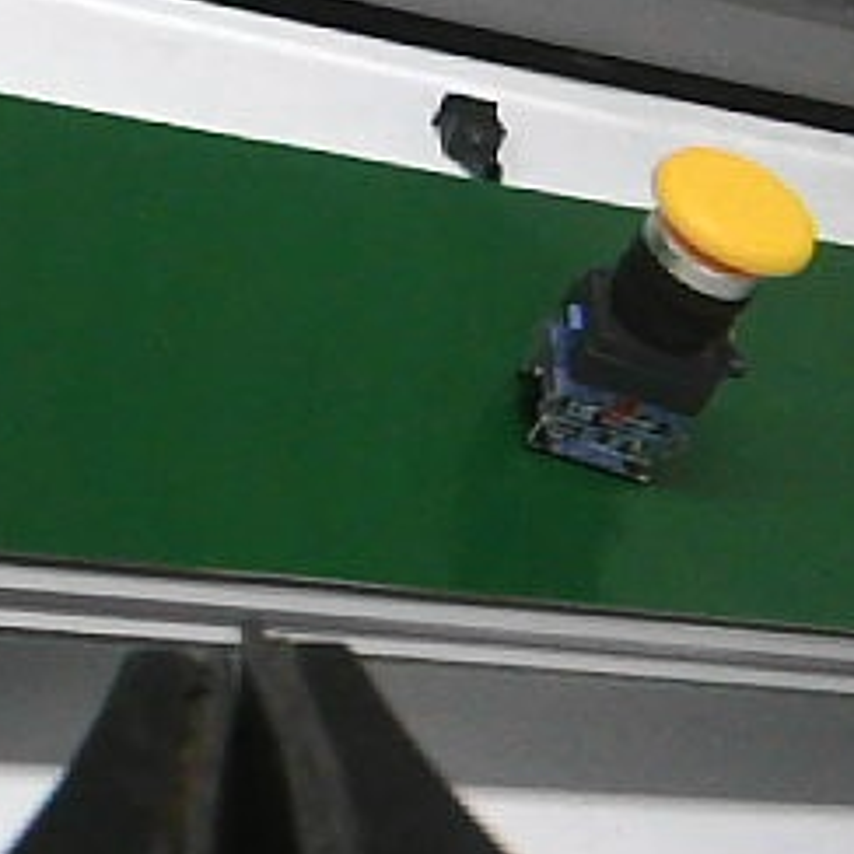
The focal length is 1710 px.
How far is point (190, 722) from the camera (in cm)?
10.7
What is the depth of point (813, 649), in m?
0.398
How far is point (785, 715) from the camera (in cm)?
47.5
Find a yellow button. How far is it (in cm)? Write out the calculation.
Location: (726, 204)
Endpoints: (654, 172), (814, 252)
Span in pixels = √((814 − 654)² + (252 − 172)²) = 179 px
Real span ≈ 3.8 cm
Depth = focal length × real span / span in pixels = 1710 × 3.8 / 179 = 36.3 cm
